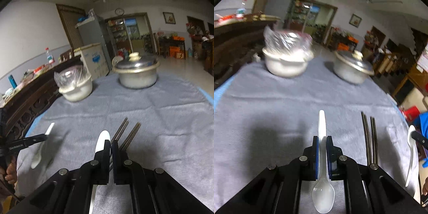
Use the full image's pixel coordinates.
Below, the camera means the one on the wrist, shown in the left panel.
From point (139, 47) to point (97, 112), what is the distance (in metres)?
4.80

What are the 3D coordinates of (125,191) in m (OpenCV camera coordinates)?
(0.035, 0.159, 0.139)

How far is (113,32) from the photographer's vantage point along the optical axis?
353.3cm

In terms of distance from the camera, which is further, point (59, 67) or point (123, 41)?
point (123, 41)

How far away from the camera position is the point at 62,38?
71.26 inches

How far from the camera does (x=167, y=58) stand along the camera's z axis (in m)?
2.90

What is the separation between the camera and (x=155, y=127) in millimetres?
241

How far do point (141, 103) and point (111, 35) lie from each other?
374.7 centimetres

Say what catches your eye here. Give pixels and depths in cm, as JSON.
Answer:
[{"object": "dark wooden sideboard", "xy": [30, 99], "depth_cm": 44.7}, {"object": "chopsticks", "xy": [132, 136], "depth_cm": 24.3}]

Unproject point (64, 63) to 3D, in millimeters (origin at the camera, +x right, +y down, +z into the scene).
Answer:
(-326, -345, 684)

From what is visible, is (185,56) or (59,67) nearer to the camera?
(59,67)

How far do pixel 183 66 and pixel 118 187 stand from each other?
10.502ft

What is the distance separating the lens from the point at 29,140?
0.575ft

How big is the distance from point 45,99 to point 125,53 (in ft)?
12.85

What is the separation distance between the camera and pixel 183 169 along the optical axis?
12.9 centimetres

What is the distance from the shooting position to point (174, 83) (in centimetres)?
38.5

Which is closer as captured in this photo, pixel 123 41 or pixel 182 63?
pixel 182 63

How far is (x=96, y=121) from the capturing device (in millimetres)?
329
